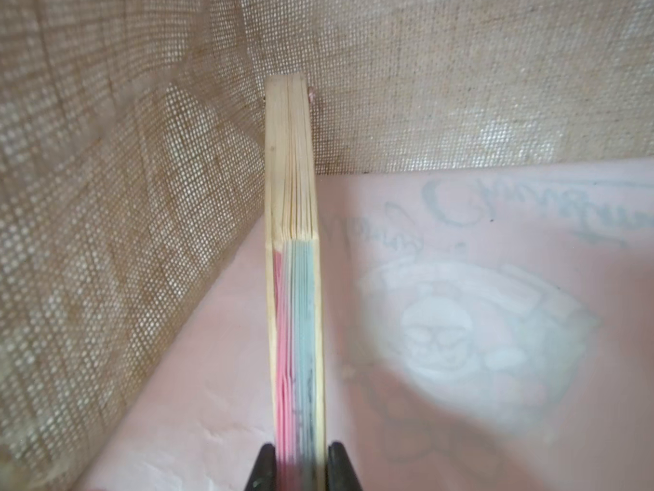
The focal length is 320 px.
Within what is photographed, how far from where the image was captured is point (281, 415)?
83mm

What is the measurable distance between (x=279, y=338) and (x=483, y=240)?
0.133 meters

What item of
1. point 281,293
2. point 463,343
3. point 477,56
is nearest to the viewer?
point 281,293

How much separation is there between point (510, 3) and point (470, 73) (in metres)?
0.028

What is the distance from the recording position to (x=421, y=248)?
0.179 meters

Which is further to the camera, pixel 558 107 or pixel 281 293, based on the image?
pixel 558 107

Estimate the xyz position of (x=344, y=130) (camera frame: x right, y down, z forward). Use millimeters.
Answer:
(10, -64, 205)

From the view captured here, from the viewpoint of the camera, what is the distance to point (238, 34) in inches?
7.04

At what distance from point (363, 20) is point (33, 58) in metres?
0.148

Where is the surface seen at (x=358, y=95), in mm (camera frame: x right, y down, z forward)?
(17, -79, 195)

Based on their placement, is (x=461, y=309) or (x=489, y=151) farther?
(x=489, y=151)

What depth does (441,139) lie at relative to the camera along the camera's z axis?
20.0 centimetres

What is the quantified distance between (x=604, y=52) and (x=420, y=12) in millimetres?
87

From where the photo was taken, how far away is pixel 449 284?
6.50 inches

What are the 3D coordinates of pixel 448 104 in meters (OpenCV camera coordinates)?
(0.066, -0.071, 0.190)

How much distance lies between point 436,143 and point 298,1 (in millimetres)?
103

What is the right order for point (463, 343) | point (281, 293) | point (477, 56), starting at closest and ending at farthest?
point (281, 293), point (463, 343), point (477, 56)

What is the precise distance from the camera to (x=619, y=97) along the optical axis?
0.177 m

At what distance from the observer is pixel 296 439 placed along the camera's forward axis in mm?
83

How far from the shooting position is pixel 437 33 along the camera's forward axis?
0.174m

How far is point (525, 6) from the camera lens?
163 mm

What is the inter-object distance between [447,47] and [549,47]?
0.046 meters
